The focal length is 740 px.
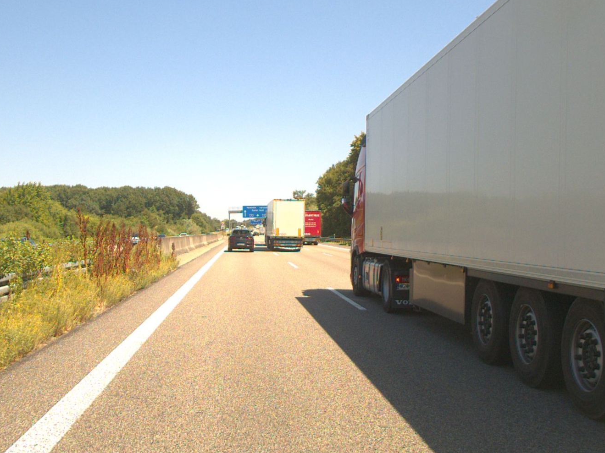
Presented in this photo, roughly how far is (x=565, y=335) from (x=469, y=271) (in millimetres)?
2696

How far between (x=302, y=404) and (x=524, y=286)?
2862mm

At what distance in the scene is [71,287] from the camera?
13396 millimetres

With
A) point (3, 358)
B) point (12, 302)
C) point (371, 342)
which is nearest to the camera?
point (3, 358)

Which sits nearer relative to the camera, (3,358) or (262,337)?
(3,358)

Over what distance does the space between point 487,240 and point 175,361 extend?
12.7ft

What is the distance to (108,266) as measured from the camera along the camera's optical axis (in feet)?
59.4

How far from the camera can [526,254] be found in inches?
301

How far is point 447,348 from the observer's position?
996cm

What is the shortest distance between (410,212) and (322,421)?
7174 mm

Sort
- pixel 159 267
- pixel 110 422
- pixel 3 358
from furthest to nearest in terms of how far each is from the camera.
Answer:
pixel 159 267, pixel 3 358, pixel 110 422

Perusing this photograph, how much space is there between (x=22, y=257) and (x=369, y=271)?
24.7 ft

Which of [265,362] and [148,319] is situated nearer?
[265,362]

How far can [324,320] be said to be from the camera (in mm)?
12778

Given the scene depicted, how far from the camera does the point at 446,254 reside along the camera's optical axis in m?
10.4

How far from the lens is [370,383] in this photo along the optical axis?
7.53 meters

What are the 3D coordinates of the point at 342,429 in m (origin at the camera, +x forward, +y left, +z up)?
(5.75, -0.31, -1.50)

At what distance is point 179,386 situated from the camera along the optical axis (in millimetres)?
7181

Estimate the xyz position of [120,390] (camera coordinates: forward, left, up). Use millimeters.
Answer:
(6917, 1719, -1479)

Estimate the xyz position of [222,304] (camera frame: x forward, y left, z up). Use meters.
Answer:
(15.08, 1.63, -1.53)

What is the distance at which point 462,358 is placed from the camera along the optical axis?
9080mm

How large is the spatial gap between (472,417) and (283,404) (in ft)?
5.24

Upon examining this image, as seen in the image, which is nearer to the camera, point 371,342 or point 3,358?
point 3,358
